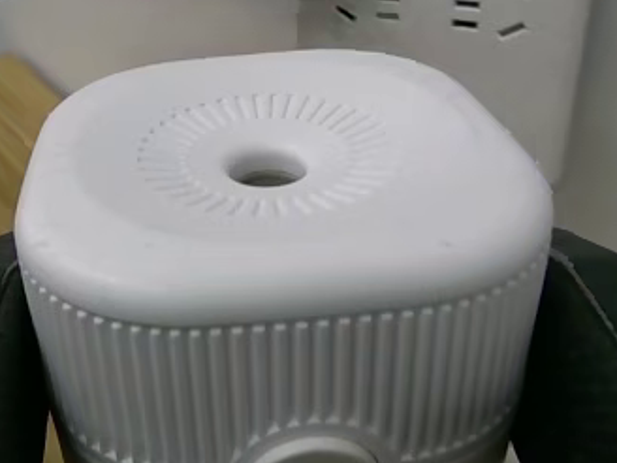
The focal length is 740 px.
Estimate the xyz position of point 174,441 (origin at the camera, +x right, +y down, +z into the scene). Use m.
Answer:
(-0.013, 0.019, 0.069)

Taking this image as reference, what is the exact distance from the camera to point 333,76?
10.0 centimetres

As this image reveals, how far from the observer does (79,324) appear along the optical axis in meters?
0.066

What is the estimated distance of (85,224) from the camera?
68 mm

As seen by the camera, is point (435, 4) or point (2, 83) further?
point (2, 83)

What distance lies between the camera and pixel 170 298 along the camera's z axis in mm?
62

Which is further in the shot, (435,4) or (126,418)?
(435,4)

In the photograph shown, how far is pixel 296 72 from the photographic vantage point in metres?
0.101

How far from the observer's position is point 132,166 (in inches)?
3.10

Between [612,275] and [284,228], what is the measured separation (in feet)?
0.118

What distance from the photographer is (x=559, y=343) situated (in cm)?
8.0

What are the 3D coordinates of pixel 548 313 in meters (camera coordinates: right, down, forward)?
(0.025, 0.008, 0.083)

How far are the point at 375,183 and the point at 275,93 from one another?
0.085 ft

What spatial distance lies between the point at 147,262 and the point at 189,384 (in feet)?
0.037

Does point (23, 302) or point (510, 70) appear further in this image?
point (510, 70)

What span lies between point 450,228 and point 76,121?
4.7 centimetres

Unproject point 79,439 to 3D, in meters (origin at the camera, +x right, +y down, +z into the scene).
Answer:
(-0.023, 0.021, 0.074)

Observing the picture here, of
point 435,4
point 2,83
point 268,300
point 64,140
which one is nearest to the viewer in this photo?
point 268,300

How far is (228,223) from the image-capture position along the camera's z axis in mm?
69

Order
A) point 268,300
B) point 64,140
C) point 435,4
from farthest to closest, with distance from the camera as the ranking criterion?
point 435,4
point 64,140
point 268,300

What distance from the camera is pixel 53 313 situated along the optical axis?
0.067 meters
